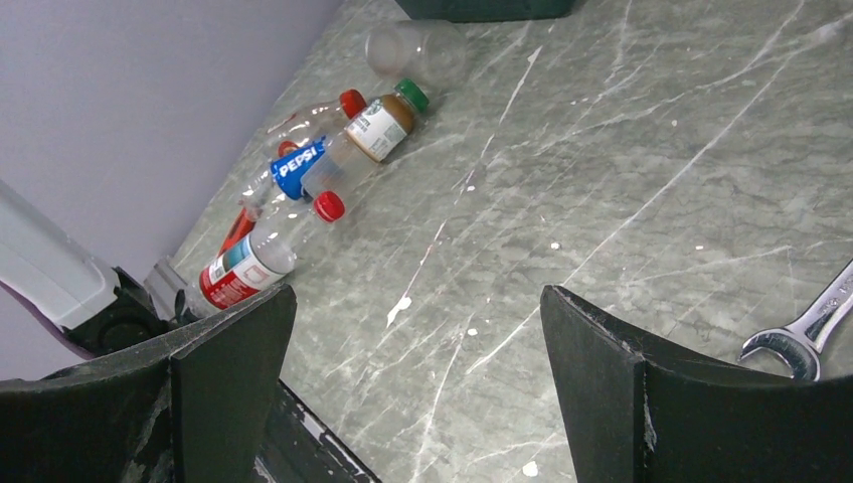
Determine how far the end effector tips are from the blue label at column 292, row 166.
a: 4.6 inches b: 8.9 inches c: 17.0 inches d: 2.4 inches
c: 17.0 inches
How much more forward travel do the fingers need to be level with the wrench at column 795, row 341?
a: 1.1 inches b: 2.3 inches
a: 1.1 inches
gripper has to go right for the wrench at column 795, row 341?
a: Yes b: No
a: Yes
